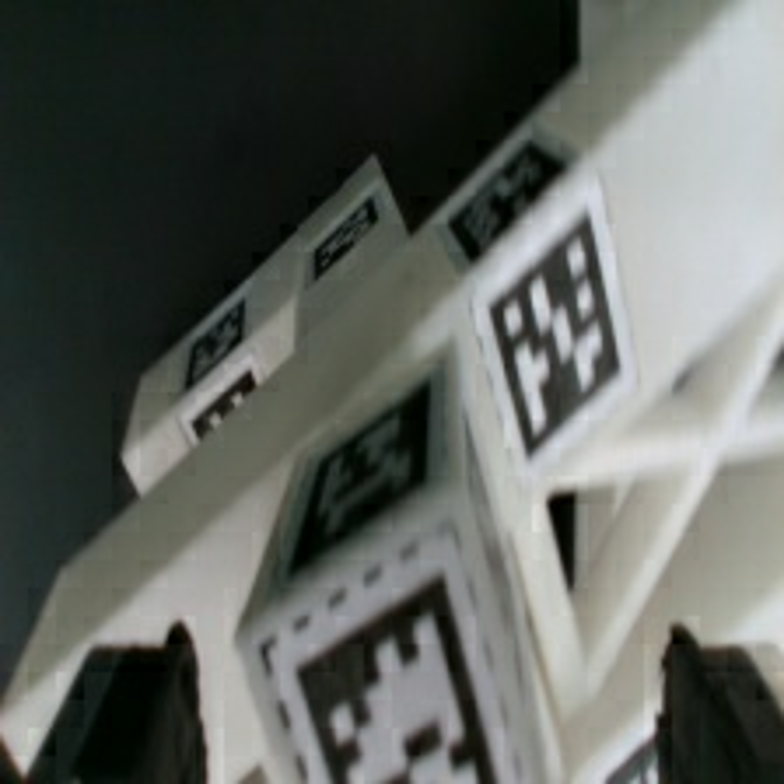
Operator: If the square tag at (x=551, y=316) stays put and the block at (x=383, y=635) is nudged so they separate, which way is the block at (x=383, y=635) nudged, right or left, as the camera sees it?
1: right 2: left
Robot: 2
Operator: Would the block at (x=383, y=635) have a bigger row number than the square tag at (x=551, y=316) in an image array where row 0 is the top?
1: yes 2: no
Robot: 1
Operator: To centre the square tag at (x=551, y=316) in a zoomed-in view, which direction should the image itself be dragged, left or right?
1: right 2: left
Robot: 2
